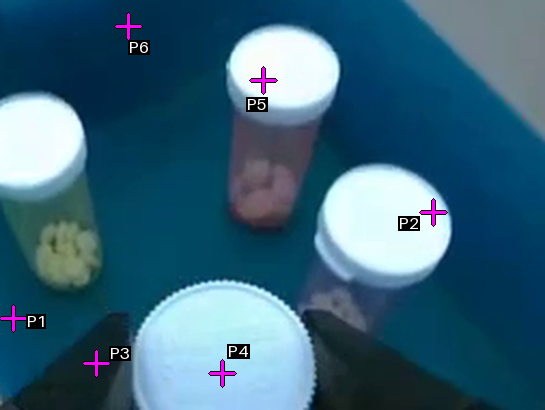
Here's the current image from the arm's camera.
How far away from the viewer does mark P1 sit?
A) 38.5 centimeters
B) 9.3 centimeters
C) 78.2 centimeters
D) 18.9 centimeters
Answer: D)
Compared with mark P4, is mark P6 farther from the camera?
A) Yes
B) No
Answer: A)
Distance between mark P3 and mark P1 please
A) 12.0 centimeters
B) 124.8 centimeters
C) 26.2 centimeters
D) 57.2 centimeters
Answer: A)
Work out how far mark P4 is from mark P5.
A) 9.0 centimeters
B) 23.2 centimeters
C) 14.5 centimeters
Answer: A)
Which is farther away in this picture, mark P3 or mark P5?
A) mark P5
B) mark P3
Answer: A)
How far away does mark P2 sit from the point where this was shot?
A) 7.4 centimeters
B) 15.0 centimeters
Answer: B)
